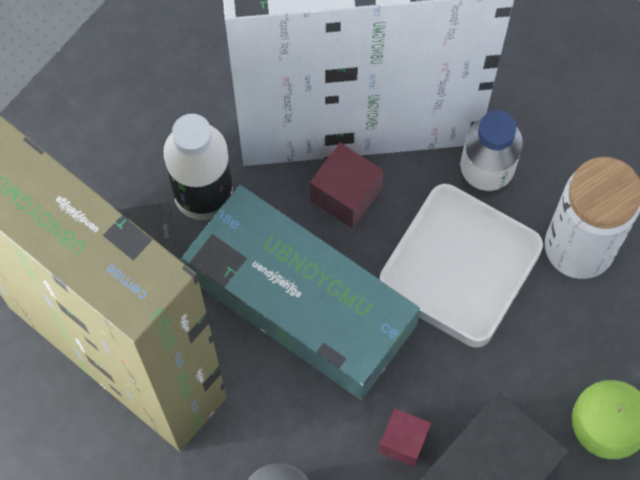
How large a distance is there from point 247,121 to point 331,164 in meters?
0.085

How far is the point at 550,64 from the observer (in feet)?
4.444

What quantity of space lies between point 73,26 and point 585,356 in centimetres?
107.7

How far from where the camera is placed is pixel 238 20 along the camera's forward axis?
1072 mm

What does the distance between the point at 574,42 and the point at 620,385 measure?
33.0cm

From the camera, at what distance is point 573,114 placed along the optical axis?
1.338 m

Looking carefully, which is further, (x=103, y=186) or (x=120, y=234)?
(x=103, y=186)

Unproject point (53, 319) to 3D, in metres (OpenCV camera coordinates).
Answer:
(-0.196, 0.059, 1.127)

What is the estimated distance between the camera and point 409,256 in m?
1.291

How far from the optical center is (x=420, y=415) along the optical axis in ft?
4.093

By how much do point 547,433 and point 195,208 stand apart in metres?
0.344

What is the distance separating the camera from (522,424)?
1.191 m

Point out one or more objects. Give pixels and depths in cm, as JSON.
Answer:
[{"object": "jar", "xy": [593, 217], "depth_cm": 116.3}, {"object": "bottle", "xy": [198, 167], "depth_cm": 121.1}]

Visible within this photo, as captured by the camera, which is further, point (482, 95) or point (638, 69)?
point (638, 69)

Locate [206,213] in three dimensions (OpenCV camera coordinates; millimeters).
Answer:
(-96, -22, 1290)

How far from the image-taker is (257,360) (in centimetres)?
126.3

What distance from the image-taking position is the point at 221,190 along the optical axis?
1262mm

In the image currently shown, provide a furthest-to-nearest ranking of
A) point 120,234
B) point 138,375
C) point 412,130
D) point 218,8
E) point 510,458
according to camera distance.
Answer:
point 218,8 > point 412,130 > point 510,458 > point 138,375 > point 120,234
